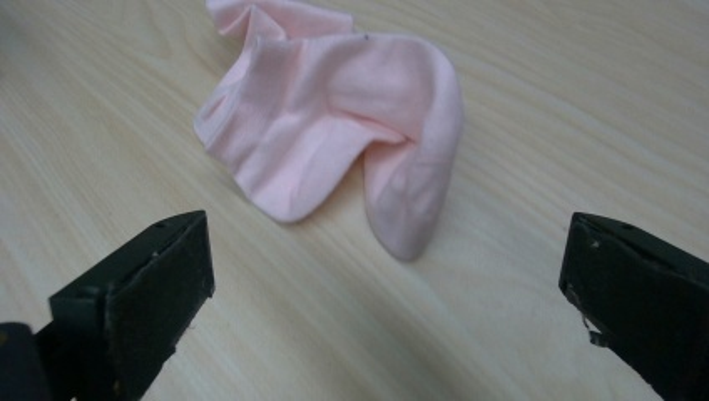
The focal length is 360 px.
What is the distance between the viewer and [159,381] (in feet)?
0.499

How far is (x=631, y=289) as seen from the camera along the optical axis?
71 mm

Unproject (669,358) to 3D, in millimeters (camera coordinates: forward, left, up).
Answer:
(64, -56, -28)

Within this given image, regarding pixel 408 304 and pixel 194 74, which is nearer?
pixel 408 304

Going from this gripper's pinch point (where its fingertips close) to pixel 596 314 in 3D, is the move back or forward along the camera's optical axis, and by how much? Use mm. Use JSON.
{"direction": "back", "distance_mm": 33}

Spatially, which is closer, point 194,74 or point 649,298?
point 649,298

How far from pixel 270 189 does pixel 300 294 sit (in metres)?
0.056

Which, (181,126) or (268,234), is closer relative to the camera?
(268,234)

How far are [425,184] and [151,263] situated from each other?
12.8 centimetres

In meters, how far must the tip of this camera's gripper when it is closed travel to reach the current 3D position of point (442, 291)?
0.067

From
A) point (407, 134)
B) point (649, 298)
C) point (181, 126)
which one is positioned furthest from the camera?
point (181, 126)

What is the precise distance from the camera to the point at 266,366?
0.500 ft

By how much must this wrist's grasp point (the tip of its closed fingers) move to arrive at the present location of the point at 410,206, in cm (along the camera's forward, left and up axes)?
(6.5, -1.9, 0.4)

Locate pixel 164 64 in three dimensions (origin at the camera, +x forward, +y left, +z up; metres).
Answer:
(0.233, 0.122, 0.088)

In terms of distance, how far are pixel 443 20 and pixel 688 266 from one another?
213 millimetres

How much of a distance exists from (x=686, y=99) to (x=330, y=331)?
22.6cm

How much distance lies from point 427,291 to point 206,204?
0.118m

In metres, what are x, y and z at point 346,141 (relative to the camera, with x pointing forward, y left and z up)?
(0.186, 0.004, 0.030)

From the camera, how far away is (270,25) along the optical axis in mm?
210

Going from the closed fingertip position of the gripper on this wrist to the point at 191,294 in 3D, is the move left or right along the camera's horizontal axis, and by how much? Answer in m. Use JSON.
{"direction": "left", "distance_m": 0.045}

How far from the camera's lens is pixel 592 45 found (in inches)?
8.57

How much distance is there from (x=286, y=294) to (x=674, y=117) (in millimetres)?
222

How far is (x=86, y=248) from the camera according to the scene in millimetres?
181

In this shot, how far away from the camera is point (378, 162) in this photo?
7.39 inches

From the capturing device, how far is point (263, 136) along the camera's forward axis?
185mm

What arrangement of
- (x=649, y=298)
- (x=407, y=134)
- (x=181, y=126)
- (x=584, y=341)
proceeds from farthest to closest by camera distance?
(x=181, y=126) → (x=407, y=134) → (x=584, y=341) → (x=649, y=298)

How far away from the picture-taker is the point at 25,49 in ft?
0.822
